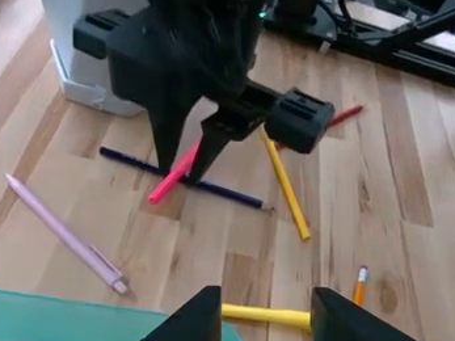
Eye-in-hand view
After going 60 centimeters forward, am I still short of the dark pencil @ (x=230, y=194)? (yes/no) No
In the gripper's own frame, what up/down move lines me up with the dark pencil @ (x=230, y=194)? Down by 4.7 centimeters
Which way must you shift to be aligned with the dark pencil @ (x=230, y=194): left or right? Left
